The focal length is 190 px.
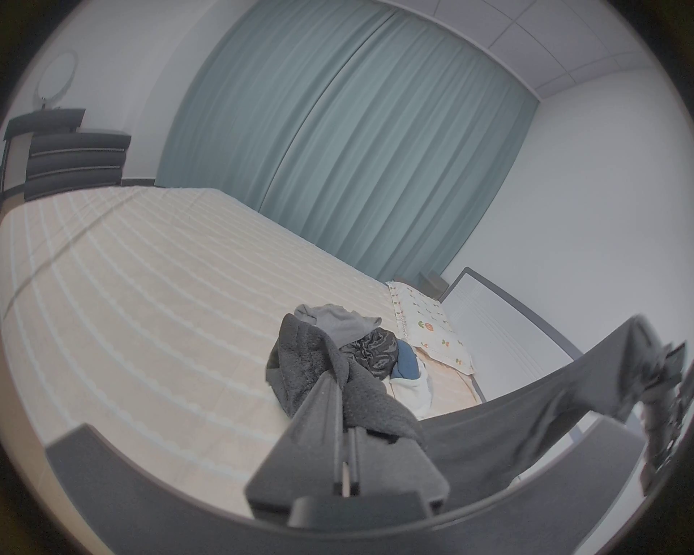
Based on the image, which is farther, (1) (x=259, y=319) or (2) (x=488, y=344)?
(2) (x=488, y=344)

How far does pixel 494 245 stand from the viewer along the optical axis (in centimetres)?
110.4

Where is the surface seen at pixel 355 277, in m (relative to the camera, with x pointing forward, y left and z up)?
(1.159, -0.058, 0.000)

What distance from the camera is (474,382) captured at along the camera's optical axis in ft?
2.362

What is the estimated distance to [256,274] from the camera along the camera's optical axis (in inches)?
24.65

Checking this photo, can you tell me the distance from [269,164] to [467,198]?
171.9 cm

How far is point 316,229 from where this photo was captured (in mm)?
1530

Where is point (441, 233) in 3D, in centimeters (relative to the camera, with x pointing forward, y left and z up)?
(151.1, -84.0, 38.2)

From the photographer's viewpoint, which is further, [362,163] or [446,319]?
[362,163]

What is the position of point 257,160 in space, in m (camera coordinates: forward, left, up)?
(1.354, 0.758, 1.000)

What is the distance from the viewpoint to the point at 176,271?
1.346 ft

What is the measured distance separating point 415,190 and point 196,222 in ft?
4.853

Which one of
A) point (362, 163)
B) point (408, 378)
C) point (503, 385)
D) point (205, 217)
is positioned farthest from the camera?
point (362, 163)

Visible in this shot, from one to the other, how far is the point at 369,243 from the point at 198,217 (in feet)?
3.987

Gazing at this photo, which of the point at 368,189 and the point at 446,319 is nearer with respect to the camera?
the point at 446,319

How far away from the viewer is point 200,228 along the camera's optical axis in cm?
64.8

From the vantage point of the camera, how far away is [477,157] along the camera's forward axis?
47.83 inches

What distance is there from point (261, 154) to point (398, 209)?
1.261m

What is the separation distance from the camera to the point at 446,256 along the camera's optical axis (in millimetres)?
1577

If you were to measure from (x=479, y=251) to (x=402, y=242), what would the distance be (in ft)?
2.091

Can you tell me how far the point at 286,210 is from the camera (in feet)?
4.900

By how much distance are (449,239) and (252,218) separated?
1.570 meters

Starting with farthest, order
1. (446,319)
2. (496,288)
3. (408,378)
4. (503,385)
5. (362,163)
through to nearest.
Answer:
1. (362,163)
2. (446,319)
3. (496,288)
4. (503,385)
5. (408,378)
